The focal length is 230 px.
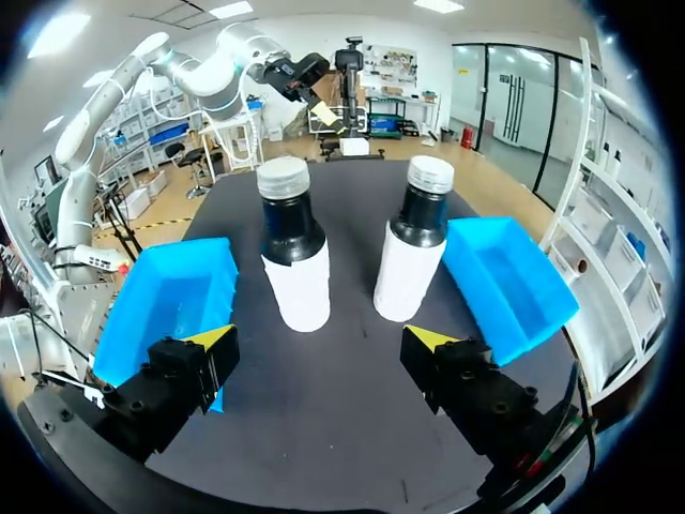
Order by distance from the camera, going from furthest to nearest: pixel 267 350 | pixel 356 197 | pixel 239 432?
1. pixel 356 197
2. pixel 267 350
3. pixel 239 432

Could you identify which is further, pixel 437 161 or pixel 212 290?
pixel 212 290

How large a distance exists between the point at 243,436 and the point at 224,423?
2.7cm

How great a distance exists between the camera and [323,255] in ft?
0.655

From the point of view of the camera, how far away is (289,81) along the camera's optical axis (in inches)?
12.41

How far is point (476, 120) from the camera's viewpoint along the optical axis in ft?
10.370

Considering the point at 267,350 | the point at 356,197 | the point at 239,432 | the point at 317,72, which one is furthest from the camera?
the point at 356,197

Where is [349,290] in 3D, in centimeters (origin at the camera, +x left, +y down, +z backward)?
(-2.7, 5.6, -31.6)

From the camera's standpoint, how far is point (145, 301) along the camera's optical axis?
0.255 metres

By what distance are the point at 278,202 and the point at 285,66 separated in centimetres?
34.5

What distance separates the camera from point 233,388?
0.681 feet

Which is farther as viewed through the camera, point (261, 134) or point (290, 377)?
point (261, 134)

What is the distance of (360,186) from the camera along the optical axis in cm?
54.6

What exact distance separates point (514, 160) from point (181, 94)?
18.483 feet

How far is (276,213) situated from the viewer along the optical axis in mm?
163

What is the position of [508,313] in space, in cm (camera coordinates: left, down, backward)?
(-20.8, 7.3, -19.6)

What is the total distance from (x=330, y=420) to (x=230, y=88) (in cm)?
58.8

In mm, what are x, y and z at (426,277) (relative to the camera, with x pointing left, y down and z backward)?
(-102, 29, -224)

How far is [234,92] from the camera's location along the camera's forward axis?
1.235 ft

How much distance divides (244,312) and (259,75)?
0.430m

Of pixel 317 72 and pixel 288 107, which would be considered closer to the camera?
pixel 317 72

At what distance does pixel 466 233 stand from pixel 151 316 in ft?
1.718

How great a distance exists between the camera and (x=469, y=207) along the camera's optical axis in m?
0.481
